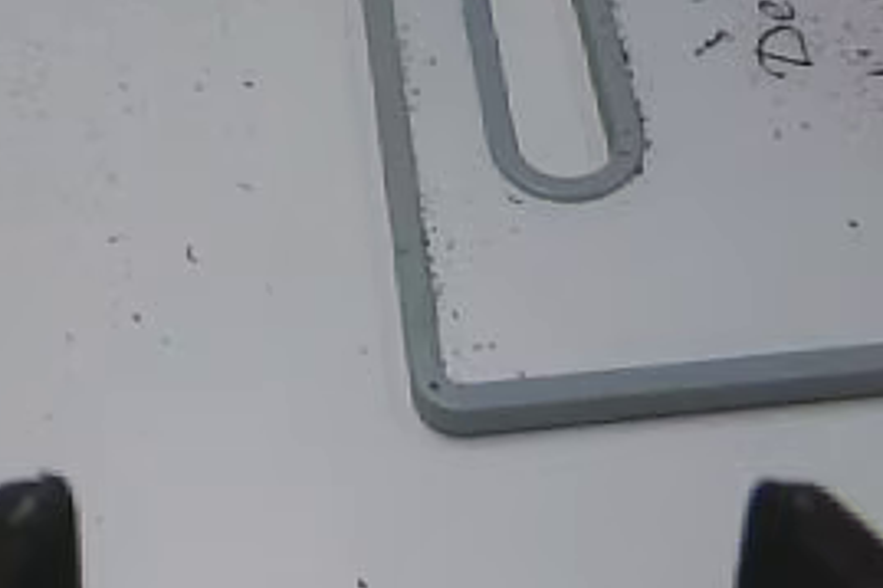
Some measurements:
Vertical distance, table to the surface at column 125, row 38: 0.000 m.
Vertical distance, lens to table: 0.330 m.
